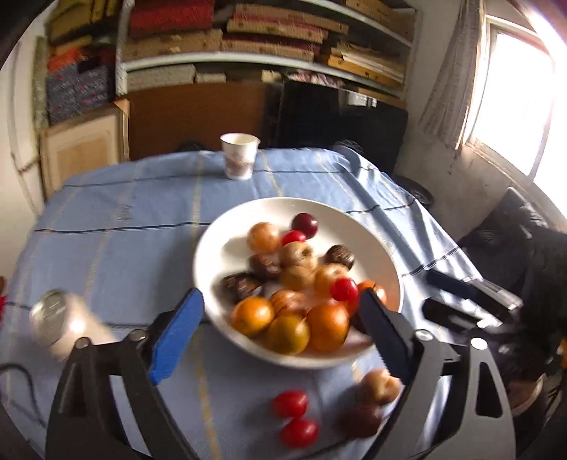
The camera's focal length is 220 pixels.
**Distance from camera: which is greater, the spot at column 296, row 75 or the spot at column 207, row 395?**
The spot at column 296, row 75

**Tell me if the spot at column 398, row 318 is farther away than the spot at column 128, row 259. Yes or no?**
No

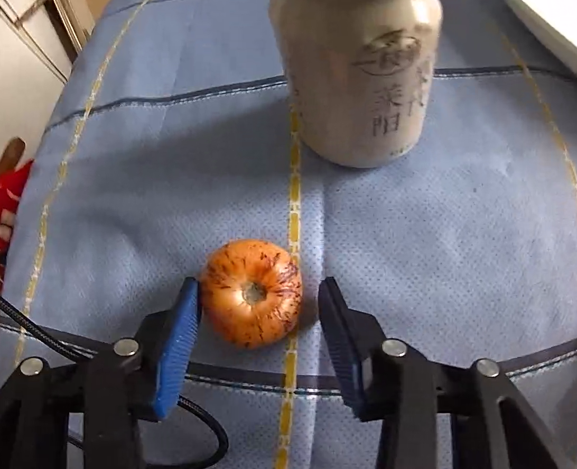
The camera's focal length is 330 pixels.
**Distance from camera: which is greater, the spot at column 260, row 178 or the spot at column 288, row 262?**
The spot at column 260, row 178

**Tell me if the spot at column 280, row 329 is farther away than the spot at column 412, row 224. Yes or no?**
No

